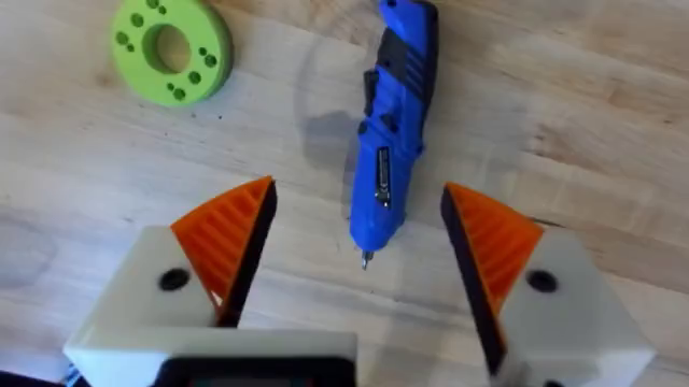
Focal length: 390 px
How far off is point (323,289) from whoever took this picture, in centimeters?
Maybe 40.2 cm.
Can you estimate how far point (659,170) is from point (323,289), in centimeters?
Estimated: 32.9 cm.
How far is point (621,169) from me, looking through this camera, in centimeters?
Somewhere near 35.0 cm.
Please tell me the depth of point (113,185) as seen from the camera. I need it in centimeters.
Close to 37.0 cm.
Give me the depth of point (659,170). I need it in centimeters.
The camera is 35.0 cm from point (659,170).
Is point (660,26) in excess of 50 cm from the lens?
no
